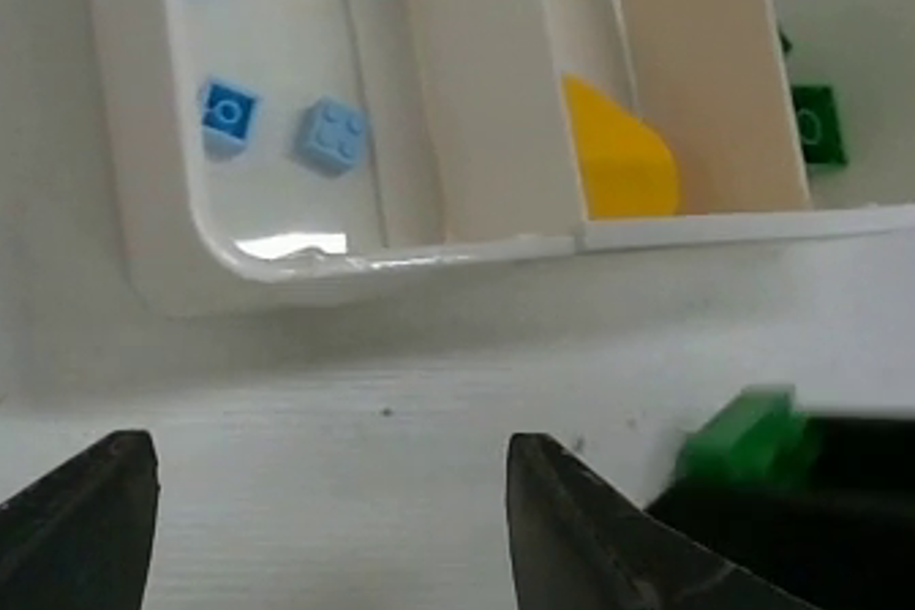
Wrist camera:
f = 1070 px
### is the small green brick near (x=758, y=439) more right than the gripper fingers
Reply YES or NO.
YES

### Along the approach axis only, how far from the fingertips to the small green brick near (x=758, y=439)?
2.6 centimeters

